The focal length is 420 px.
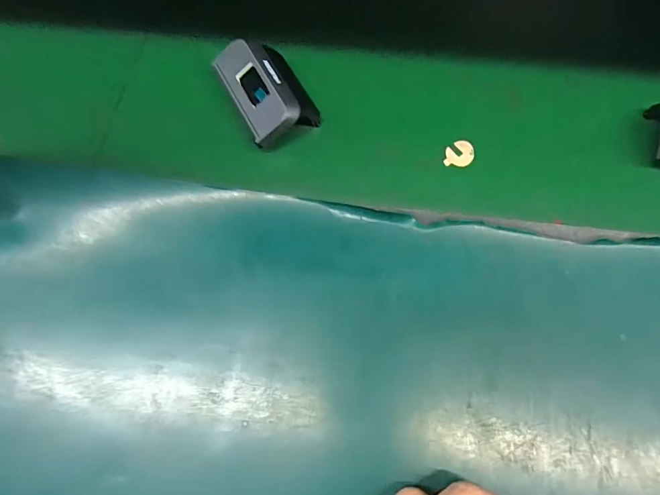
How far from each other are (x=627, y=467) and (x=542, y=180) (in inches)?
6.99

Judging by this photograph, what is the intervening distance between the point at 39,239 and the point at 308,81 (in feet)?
0.667

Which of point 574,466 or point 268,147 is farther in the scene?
point 268,147

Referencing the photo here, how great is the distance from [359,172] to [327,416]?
6.94 inches

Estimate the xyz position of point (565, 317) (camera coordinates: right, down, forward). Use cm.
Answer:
(12.5, 3.7, 22.4)

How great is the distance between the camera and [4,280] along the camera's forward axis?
0.253 metres

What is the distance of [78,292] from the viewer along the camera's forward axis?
0.246m

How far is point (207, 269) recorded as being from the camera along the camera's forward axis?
0.806ft

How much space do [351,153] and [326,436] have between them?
19.5 cm

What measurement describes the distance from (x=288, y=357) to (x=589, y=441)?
0.157 meters

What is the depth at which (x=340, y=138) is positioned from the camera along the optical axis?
31.4cm

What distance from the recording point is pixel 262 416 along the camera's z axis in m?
0.216

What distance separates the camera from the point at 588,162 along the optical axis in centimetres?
28.6

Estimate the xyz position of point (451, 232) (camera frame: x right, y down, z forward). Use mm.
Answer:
(70, -9, 243)

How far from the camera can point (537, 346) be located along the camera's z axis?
0.222 metres

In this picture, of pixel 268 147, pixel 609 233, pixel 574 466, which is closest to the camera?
pixel 574 466

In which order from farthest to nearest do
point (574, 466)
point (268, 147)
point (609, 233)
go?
1. point (268, 147)
2. point (609, 233)
3. point (574, 466)

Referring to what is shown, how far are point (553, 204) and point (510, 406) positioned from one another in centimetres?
14.9

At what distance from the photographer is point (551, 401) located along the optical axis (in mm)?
214

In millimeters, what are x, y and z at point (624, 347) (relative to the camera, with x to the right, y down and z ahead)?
(154, 52, 220)

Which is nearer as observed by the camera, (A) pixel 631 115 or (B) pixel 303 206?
(B) pixel 303 206

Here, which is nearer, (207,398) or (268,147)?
(207,398)

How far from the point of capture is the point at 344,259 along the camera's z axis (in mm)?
239
